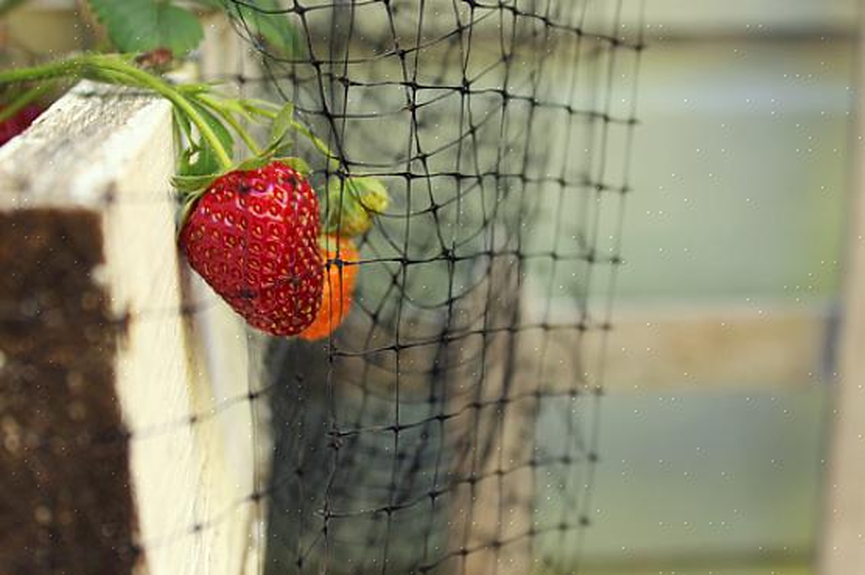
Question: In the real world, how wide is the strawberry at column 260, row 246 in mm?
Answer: ~27 mm.

